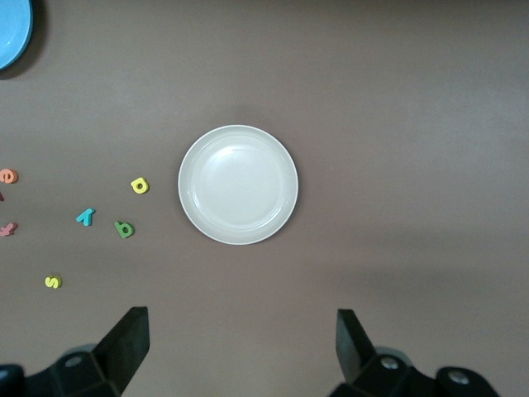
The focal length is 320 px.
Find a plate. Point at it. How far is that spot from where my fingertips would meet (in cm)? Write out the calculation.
Where the fingertips would meet: pixel (245, 316), depth: about 16.4 cm
Plate: pixel (237, 177), depth: about 54.4 cm
Ahead = object depth - fingertip depth = 54.4 - 16.4 = 38.0 cm
Right of the fingertips: about -3.8 cm
Down from the fingertips: about -9.8 cm
Distance = sqrt(ahead^2 + right^2 + down^2) = sqrt(38.0^2 + (-3.8)^2 + (-9.8)^2) = 39.4 cm
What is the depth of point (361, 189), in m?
0.54
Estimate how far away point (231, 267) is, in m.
0.57
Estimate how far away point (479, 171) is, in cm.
53.0
